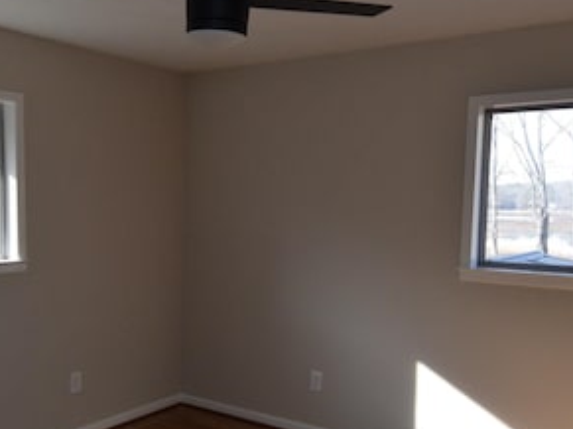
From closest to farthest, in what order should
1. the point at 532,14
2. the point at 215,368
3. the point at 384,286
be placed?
1. the point at 532,14
2. the point at 384,286
3. the point at 215,368

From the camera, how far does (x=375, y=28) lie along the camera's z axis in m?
3.41

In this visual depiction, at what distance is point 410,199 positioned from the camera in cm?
373

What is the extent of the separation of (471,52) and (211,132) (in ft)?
5.79

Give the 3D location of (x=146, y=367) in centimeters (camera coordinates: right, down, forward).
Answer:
(-96, 104, 434)

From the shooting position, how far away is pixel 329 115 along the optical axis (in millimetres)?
3997

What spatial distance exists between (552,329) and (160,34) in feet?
8.28

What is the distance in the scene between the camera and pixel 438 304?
3.63 m

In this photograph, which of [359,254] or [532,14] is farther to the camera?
[359,254]

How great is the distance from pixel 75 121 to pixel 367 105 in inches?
66.7

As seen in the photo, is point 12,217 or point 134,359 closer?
point 12,217

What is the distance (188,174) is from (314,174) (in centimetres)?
102

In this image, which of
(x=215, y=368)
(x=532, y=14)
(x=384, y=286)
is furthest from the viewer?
(x=215, y=368)

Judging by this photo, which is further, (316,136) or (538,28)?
(316,136)

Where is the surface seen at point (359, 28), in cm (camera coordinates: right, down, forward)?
(36, -93, 340)

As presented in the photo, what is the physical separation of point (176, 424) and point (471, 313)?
6.60ft

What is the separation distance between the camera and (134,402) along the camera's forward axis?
4.24 meters

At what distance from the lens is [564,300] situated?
330 cm

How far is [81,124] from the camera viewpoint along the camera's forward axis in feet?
12.6

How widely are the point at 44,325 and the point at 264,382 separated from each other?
1.48 meters

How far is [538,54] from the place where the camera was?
11.2 ft

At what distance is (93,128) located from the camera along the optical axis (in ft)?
12.8

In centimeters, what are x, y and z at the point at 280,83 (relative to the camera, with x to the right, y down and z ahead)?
(-5, -81, 418)
